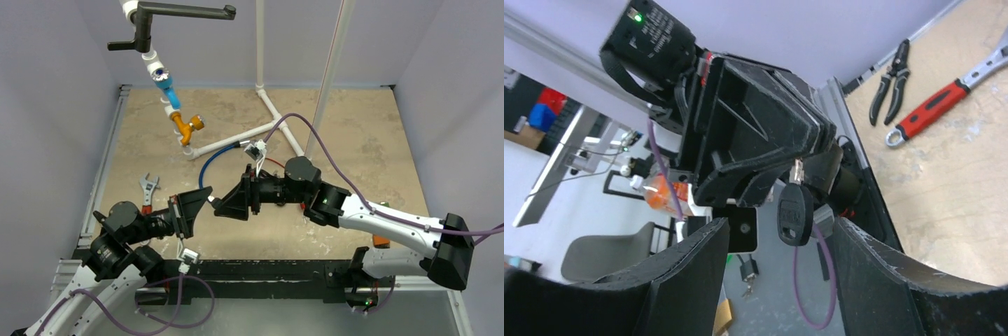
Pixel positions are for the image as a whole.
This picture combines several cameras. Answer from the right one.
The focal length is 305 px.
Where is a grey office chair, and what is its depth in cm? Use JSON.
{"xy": [599, 256], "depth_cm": 223.8}
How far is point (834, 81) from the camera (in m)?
0.664
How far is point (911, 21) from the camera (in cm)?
58.4
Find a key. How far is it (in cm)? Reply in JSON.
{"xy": [793, 214], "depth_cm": 14.0}
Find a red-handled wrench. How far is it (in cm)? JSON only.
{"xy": [964, 85], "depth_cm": 41.9}
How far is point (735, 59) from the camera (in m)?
0.178
